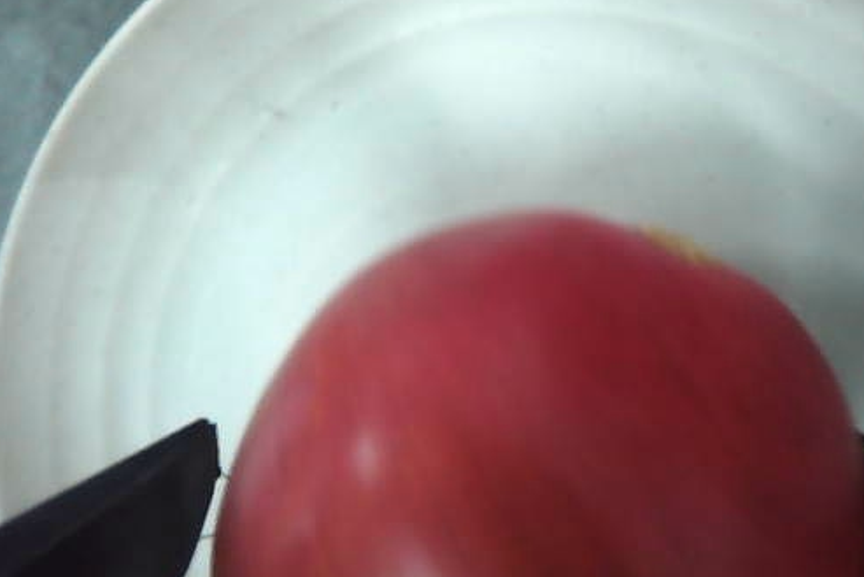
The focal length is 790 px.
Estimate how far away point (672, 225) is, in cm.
12.5
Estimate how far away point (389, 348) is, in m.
0.081
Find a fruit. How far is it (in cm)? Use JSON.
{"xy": [554, 448], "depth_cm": 7.3}
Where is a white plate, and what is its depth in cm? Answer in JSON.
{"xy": [691, 41], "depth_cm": 11.6}
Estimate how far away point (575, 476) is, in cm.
7.2
